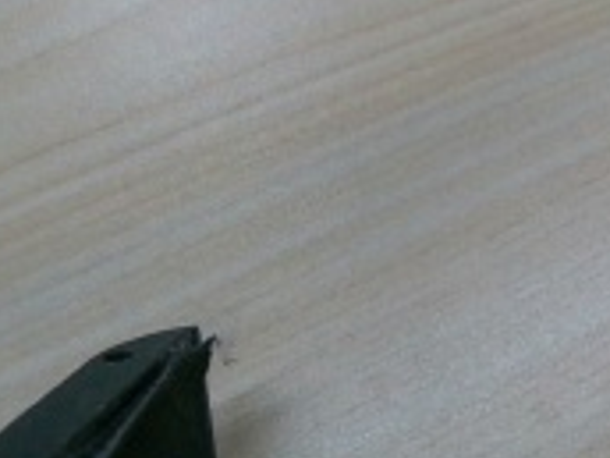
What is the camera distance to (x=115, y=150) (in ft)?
0.431

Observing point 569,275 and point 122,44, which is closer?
point 569,275

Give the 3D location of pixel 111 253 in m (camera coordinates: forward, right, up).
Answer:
(0.122, -0.027, -0.004)

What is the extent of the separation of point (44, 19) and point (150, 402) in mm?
93

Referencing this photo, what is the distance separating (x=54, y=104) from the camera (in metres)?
0.138

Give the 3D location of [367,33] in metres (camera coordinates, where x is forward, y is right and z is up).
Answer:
(0.135, 0.011, 0.033)

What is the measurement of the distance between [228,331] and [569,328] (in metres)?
0.048

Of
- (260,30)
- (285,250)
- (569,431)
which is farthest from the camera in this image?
(260,30)

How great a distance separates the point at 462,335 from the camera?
10.5cm

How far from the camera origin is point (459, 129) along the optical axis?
0.122 m

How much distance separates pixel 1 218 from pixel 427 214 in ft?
0.209

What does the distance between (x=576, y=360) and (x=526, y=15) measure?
0.063 m

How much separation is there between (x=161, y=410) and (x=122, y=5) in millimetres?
90

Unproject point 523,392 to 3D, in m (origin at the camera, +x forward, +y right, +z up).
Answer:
(0.099, 0.029, -0.022)

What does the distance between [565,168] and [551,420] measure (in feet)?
0.132

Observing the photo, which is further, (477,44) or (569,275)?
(477,44)

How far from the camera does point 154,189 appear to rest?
126mm

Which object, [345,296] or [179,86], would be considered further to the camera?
[179,86]

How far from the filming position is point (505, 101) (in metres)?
0.123

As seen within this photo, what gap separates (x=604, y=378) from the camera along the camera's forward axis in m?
0.097

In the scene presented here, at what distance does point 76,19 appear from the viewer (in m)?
0.147

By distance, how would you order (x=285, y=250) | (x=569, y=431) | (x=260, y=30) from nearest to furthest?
(x=569, y=431) < (x=285, y=250) < (x=260, y=30)

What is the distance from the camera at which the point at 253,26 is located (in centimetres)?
14.0
